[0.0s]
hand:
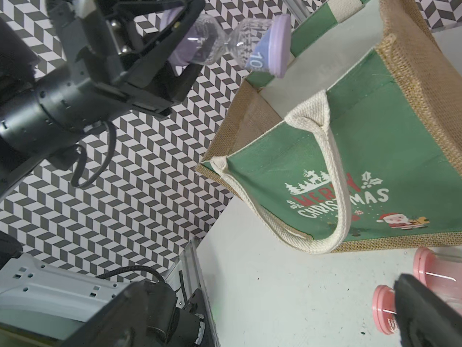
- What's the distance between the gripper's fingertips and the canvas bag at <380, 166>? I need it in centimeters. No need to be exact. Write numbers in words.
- Seventeen centimetres
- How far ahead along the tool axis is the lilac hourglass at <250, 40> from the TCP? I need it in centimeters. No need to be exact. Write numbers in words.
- Eighteen centimetres
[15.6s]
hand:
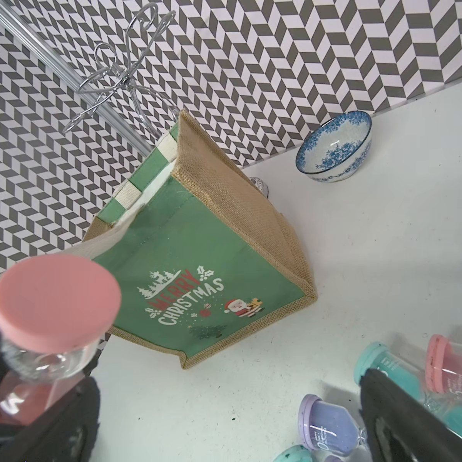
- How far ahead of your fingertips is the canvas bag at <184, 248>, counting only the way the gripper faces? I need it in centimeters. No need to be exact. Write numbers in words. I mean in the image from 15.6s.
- Eighteen centimetres
